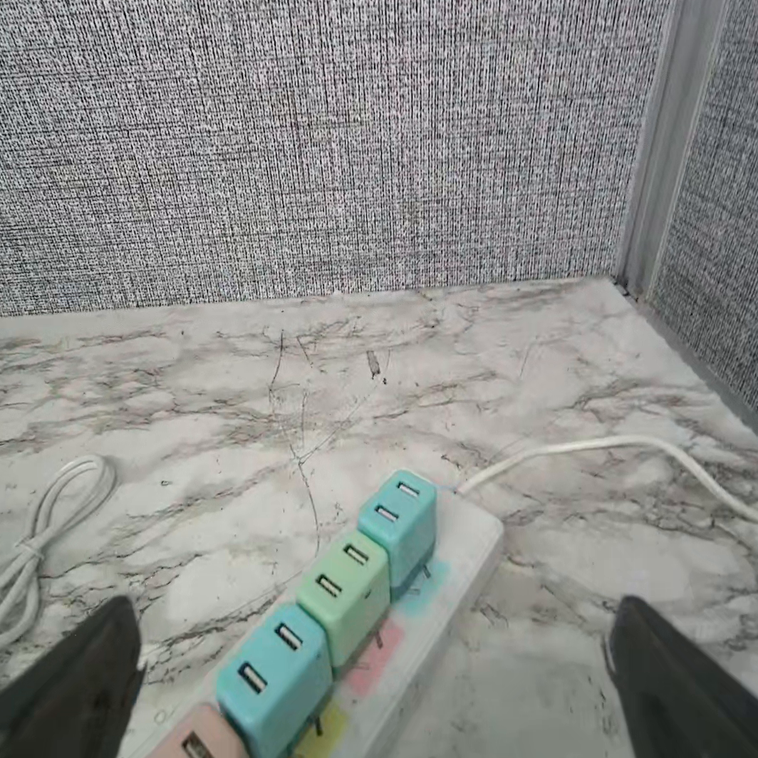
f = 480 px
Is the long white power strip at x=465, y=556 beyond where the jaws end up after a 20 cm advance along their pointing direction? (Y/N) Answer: N.
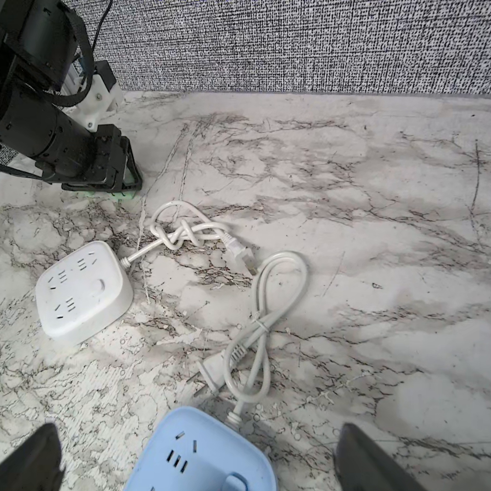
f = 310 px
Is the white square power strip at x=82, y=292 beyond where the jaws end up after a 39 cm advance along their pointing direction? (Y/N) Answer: N.
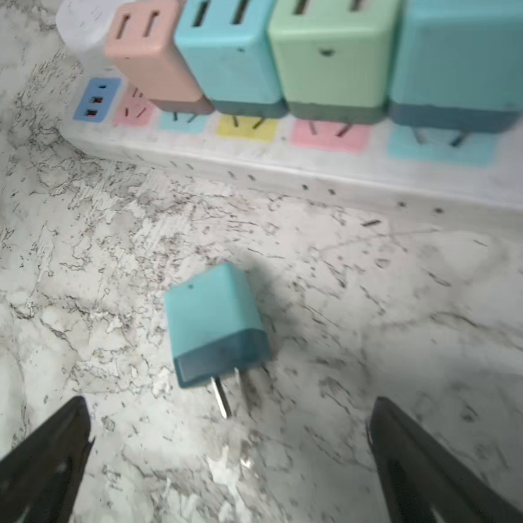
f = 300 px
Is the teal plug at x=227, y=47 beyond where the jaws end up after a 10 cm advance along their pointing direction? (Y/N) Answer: N.
